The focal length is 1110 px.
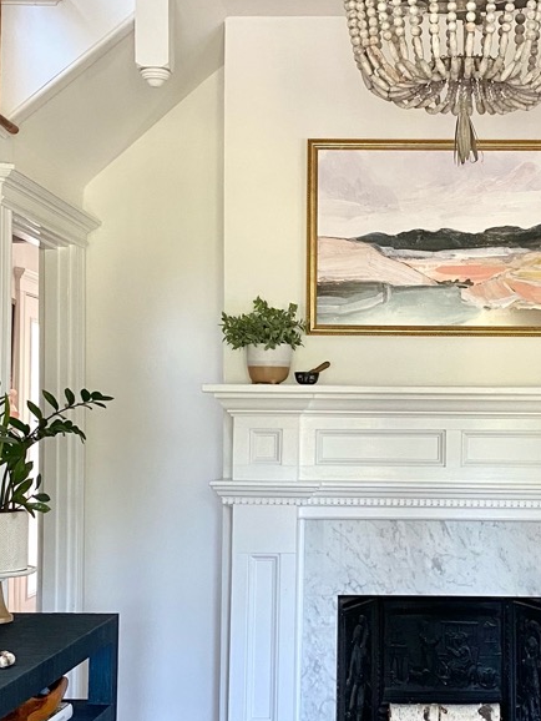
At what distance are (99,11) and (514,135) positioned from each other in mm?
1509

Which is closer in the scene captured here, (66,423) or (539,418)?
(66,423)

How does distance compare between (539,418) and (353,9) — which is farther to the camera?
(539,418)

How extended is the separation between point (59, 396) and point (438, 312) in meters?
1.51

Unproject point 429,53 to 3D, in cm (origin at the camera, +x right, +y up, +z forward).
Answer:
(32, 62, 227)

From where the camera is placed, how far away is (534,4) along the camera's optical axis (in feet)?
7.30

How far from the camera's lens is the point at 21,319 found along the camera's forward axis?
6203 millimetres

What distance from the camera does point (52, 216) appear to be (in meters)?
4.03

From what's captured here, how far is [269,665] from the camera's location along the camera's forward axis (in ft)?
12.6

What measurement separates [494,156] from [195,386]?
1461mm

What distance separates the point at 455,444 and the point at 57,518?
1.59 m

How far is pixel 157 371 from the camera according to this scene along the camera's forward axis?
4.49m

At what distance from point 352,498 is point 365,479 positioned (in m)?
0.08

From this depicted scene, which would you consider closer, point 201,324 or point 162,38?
point 162,38

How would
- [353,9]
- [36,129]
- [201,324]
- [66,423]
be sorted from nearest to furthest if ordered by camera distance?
[353,9] < [66,423] < [36,129] < [201,324]

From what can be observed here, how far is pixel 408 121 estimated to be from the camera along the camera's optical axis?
13.4 ft

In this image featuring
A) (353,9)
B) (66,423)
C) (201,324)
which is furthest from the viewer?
(201,324)

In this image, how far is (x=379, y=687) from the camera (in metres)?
4.15

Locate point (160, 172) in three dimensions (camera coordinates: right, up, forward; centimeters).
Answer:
(-43, 74, 453)

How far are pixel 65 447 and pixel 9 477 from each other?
1382 millimetres

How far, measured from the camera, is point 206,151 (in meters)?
4.51

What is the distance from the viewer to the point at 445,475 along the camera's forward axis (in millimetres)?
3875

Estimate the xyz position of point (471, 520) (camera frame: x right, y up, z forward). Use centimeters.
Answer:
(72, -57, 392)
